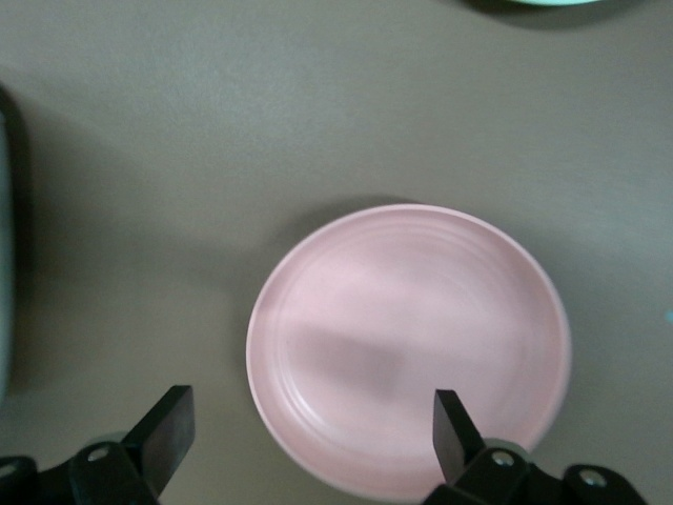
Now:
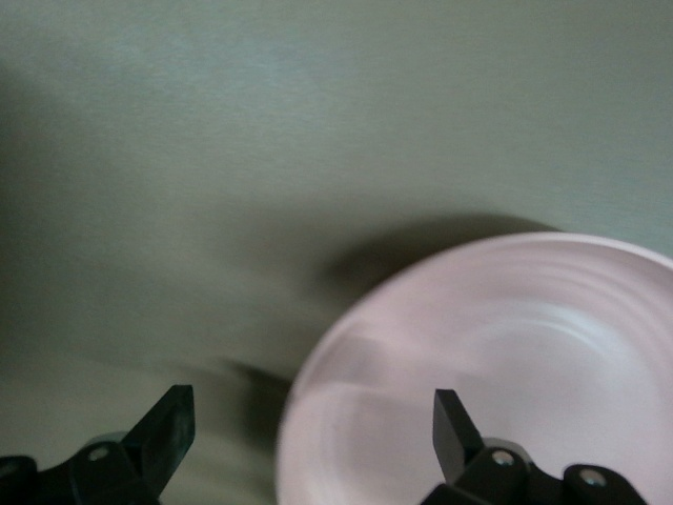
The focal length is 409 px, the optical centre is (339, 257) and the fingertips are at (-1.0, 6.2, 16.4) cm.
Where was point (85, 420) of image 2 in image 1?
[128, 362]
